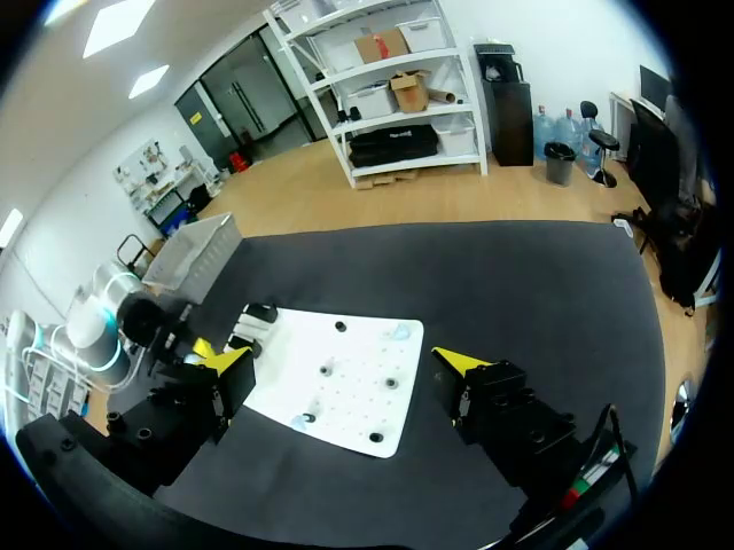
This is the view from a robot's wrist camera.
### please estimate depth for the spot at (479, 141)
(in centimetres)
~141.0 centimetres.

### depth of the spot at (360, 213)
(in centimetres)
~178.7 centimetres.

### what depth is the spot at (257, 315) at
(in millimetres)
~350 millimetres.

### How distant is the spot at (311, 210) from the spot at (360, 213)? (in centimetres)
~53.5 centimetres.

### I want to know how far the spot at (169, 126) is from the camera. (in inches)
~119.5 inches.

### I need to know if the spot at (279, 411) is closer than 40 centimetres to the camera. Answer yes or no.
Yes.

